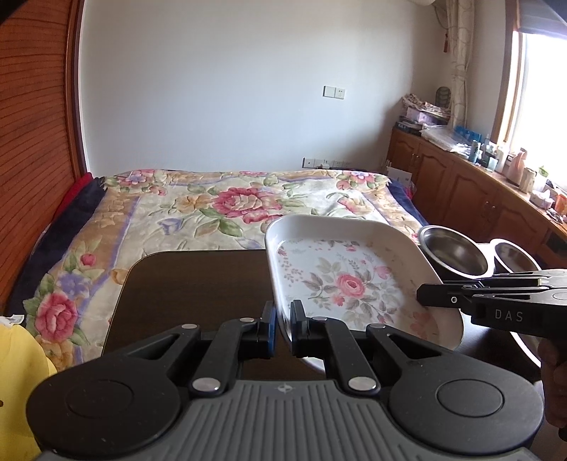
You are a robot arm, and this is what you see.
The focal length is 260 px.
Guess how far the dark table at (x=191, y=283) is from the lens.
roughly 1 foot
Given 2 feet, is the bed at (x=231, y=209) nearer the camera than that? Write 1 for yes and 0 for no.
0
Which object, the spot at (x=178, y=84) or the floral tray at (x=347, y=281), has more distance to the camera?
the spot at (x=178, y=84)
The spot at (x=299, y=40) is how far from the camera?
roughly 5 feet
